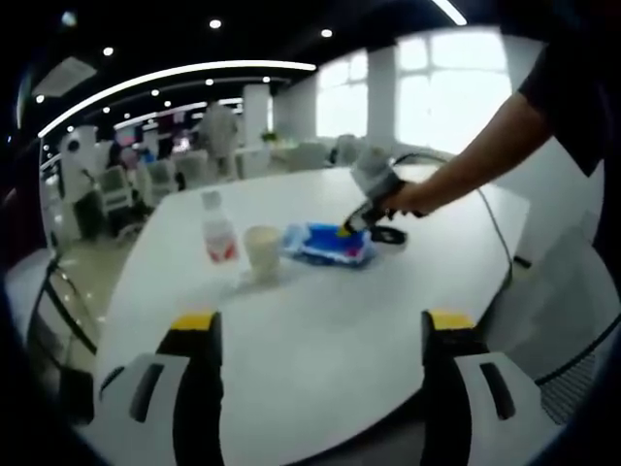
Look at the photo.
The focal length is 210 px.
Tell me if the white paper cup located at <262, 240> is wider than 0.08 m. No.
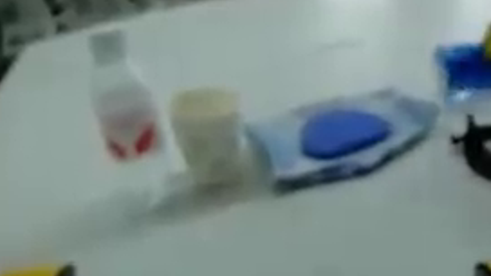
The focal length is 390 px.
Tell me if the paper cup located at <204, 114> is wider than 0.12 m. No.
